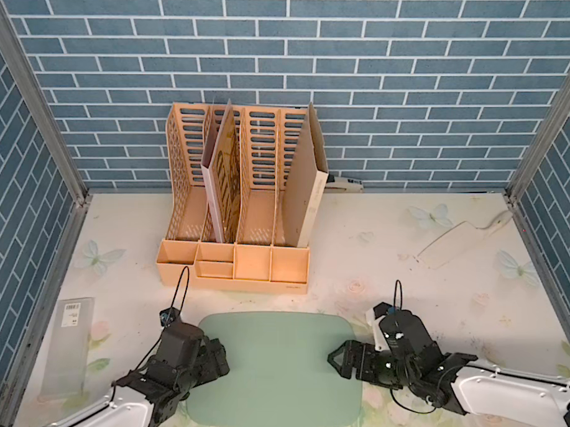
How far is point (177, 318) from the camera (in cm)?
82.1
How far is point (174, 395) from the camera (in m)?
0.673
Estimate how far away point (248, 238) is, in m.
1.132
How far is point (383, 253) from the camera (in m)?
1.105
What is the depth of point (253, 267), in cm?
104.9
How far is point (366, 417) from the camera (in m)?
0.859
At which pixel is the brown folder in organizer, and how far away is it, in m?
(222, 197), 0.956 m
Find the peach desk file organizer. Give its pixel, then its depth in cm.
(240, 201), 106.1 cm
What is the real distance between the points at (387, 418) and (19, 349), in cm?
78.3
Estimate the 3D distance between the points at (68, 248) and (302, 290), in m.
0.607
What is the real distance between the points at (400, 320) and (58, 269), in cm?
83.8
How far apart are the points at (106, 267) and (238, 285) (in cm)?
32.6
